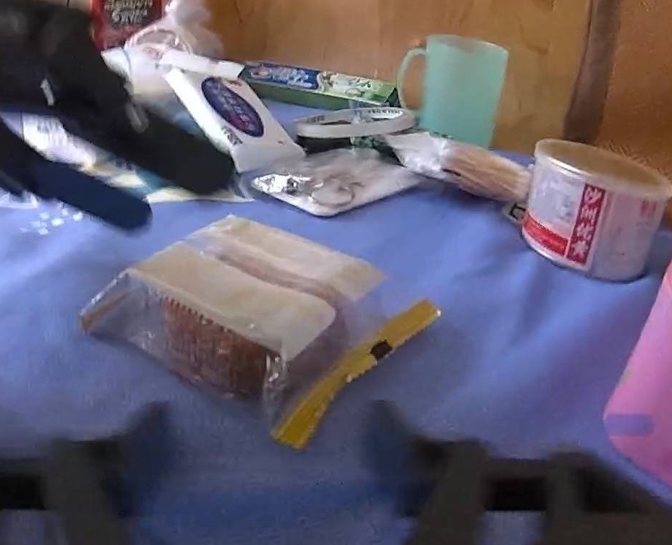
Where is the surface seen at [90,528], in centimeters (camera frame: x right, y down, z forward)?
(-3.1, 3.4, 6.0)

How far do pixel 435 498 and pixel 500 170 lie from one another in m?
0.27

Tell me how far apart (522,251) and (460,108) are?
0.24 m

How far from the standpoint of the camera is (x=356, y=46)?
0.60 m

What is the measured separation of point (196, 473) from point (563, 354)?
0.498ft

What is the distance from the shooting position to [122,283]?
0.613 ft

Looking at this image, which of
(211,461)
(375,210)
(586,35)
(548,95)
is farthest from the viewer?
(548,95)

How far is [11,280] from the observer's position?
0.23 metres

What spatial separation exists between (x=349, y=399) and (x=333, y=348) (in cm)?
2.1

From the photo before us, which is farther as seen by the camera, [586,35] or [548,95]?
[548,95]

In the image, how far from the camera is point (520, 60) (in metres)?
0.52

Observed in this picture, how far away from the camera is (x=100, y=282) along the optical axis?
0.23 meters

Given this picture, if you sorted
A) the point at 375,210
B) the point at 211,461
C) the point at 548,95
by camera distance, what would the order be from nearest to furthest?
1. the point at 211,461
2. the point at 375,210
3. the point at 548,95

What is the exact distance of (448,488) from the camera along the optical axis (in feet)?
0.25

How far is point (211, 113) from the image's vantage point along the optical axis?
1.078 feet

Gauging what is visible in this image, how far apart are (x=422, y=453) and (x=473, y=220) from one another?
0.24m

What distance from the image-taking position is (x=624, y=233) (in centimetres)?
25.1

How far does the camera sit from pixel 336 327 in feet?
0.57

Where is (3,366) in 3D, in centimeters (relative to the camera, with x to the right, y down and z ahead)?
(-12.6, 3.6, 17.5)

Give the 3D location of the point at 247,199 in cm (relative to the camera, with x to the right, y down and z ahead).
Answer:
(-5.3, -4.4, 32.0)

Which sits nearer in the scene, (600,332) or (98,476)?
(98,476)

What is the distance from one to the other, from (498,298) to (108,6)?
572 millimetres
